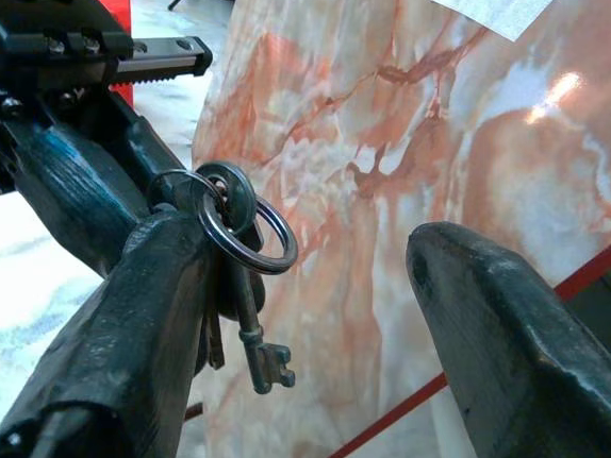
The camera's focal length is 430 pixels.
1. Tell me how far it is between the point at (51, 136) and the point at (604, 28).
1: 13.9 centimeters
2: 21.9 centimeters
2
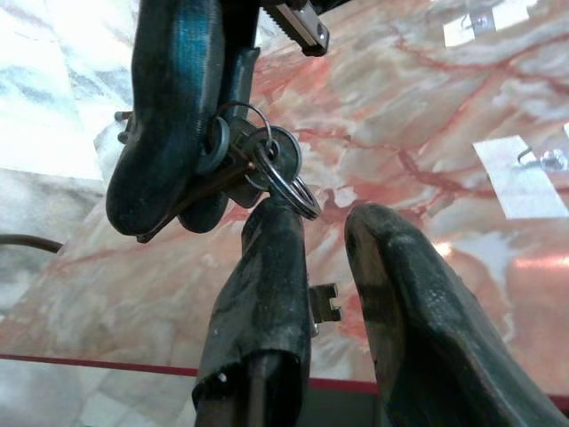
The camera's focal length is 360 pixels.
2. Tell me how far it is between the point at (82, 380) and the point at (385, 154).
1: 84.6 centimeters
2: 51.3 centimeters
1
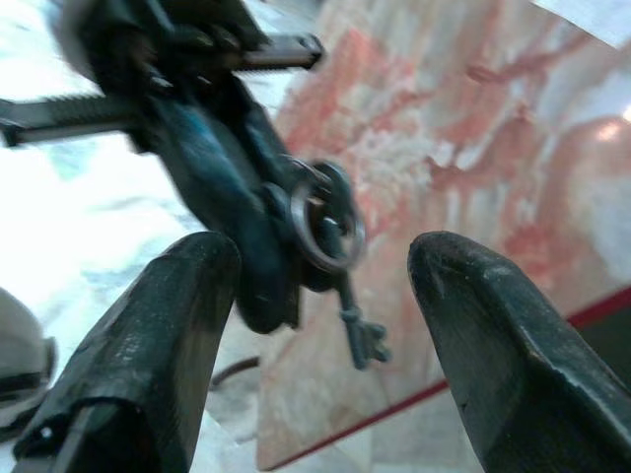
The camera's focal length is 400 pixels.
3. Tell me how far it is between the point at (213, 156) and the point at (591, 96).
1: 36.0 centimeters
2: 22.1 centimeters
2
